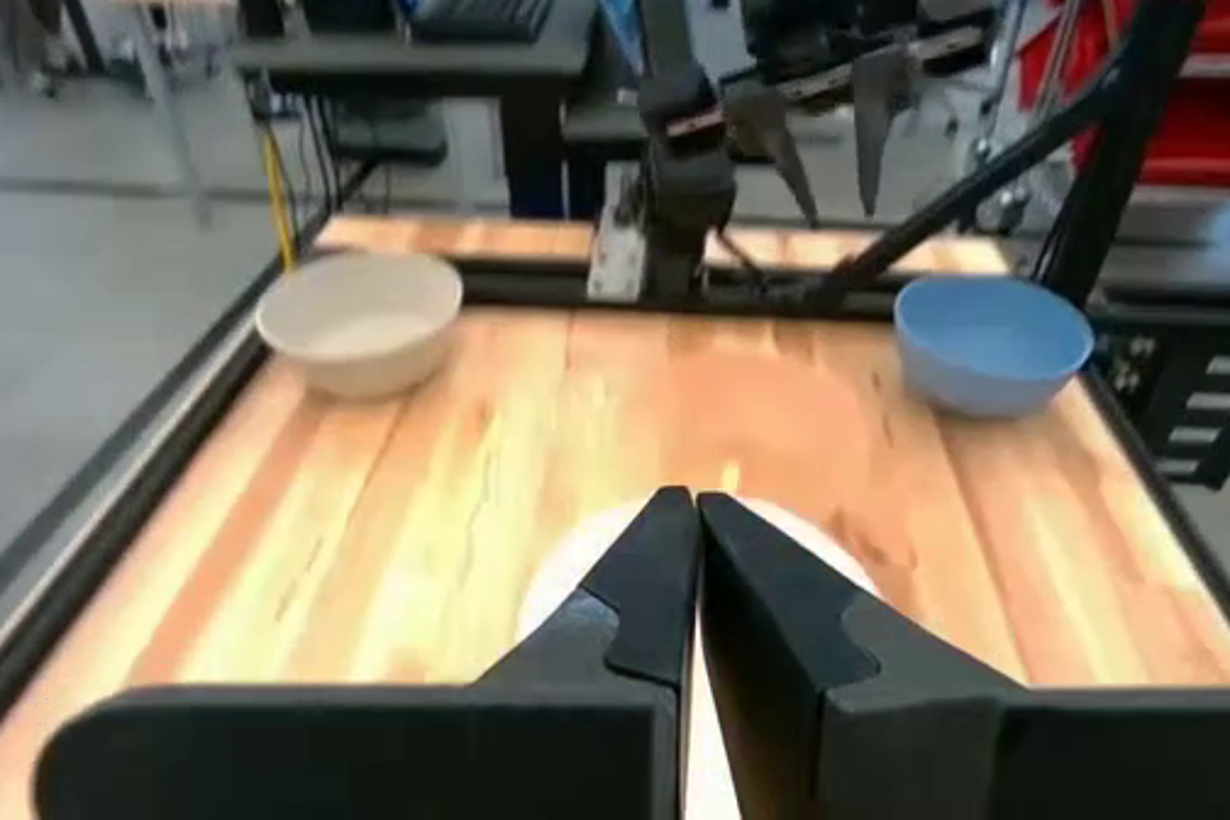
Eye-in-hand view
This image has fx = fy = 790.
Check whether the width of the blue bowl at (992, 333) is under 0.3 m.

Yes.

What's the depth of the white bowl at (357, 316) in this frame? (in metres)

0.725 m.

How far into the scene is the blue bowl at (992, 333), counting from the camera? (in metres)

0.686 m.

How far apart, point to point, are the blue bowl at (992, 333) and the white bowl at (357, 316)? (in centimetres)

56.7 cm.

